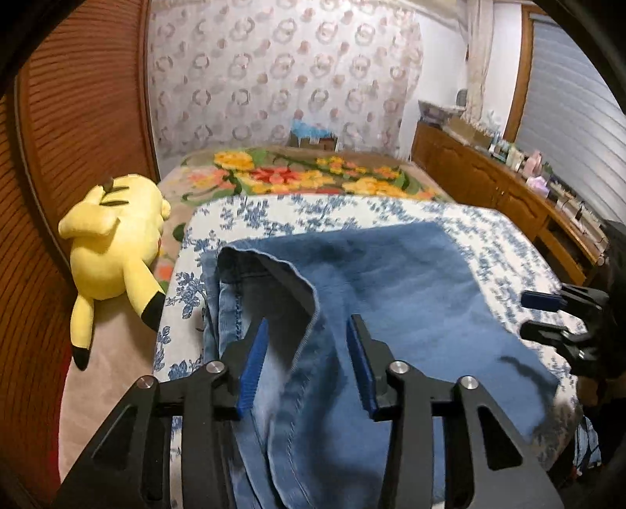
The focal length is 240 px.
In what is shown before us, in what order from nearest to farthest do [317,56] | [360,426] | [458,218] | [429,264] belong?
[360,426] < [429,264] < [458,218] < [317,56]

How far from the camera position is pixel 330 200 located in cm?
36.1

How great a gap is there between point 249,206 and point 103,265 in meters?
0.30

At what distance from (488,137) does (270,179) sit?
1.65 m

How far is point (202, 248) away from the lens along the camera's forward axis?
0.856 ft

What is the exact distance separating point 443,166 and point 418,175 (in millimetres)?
586

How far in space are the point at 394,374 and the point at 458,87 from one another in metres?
2.67

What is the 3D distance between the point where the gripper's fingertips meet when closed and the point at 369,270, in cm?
9.0

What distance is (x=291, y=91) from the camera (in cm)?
153.6

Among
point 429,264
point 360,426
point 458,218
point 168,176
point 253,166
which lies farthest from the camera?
point 253,166

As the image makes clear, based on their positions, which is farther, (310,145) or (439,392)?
(310,145)

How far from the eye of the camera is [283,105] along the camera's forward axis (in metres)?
1.60

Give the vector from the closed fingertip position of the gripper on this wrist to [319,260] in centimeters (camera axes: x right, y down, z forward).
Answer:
(1.0, -3.6, 5.7)

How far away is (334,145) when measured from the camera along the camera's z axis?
1.69m

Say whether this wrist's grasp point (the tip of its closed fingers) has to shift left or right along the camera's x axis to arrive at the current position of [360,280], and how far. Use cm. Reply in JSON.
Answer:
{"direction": "right", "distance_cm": 4.4}

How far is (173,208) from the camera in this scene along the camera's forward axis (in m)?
0.68

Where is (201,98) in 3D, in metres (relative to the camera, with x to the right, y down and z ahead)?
(-0.810, -1.263, 1.416)

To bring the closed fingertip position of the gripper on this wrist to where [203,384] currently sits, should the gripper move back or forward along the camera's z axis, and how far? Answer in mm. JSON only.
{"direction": "back", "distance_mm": 65}

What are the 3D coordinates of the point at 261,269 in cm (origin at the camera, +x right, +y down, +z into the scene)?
(-3.1, 0.5, 16.4)

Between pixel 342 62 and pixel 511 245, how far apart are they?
1.86 m

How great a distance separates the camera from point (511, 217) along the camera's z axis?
1.05m

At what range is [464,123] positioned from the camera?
1.33 metres

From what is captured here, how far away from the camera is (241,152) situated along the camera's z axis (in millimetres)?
1150

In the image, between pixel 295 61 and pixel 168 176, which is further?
pixel 295 61

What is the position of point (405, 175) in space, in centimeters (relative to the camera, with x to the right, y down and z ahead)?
(56.2, -49.5, 124.4)

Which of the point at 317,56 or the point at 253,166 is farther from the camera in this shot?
the point at 317,56

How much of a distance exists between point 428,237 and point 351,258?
0.307 feet
